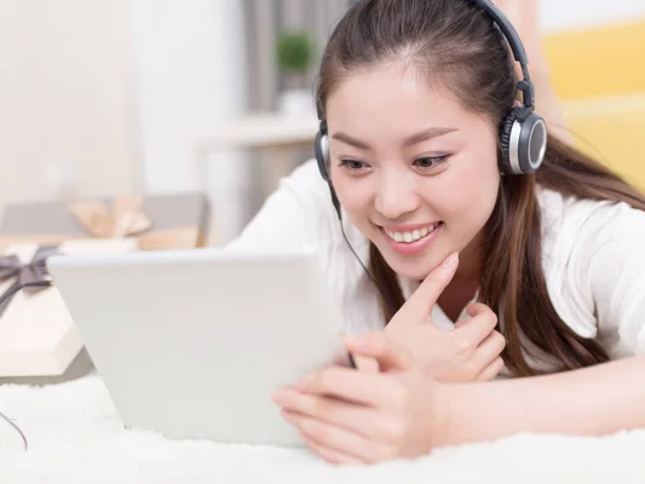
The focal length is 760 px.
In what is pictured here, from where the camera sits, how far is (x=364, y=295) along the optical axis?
108 cm

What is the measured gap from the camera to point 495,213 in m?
0.96

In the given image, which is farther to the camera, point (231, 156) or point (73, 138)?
point (231, 156)

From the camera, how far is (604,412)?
62cm

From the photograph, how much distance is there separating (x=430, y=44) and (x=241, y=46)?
8.94ft

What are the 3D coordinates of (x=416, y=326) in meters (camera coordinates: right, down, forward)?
(0.09, 0.08, 0.74)

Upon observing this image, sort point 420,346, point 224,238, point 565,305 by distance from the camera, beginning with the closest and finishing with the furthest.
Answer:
point 420,346, point 565,305, point 224,238

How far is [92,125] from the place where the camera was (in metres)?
2.94

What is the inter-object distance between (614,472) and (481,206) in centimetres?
38

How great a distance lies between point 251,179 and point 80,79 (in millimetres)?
970

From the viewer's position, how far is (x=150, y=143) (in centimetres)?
322

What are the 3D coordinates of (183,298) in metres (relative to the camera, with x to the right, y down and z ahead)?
(-0.11, 0.04, 0.58)

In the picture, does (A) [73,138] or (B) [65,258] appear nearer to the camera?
(B) [65,258]

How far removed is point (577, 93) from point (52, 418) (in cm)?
234

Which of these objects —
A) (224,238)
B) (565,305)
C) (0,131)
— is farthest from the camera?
(224,238)

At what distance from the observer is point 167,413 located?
2.22ft

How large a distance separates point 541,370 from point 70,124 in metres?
2.34

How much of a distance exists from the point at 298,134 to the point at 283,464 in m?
1.99

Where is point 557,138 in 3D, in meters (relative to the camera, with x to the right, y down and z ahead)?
(0.33, -0.15, 1.06)

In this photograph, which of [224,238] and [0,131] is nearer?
[0,131]

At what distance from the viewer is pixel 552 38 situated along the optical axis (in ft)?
9.10

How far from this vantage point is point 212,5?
3.30m

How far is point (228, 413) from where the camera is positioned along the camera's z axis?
66cm
